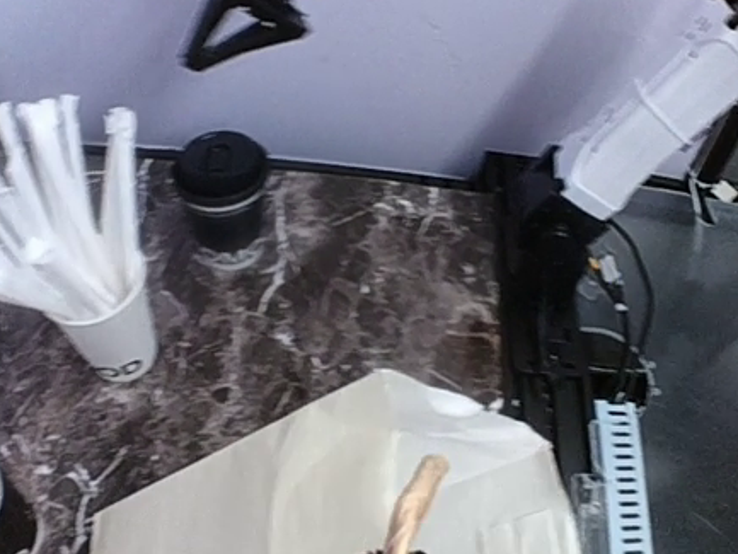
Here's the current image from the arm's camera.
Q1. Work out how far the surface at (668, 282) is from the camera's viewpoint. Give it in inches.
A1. 23.4in

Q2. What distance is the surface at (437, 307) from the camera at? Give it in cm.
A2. 55.6cm

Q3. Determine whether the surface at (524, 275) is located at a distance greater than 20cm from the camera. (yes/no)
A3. Yes

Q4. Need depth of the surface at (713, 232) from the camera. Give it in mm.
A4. 652mm

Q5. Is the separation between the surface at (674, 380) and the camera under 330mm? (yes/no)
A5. No

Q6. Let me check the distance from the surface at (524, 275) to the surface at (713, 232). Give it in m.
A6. 0.314m

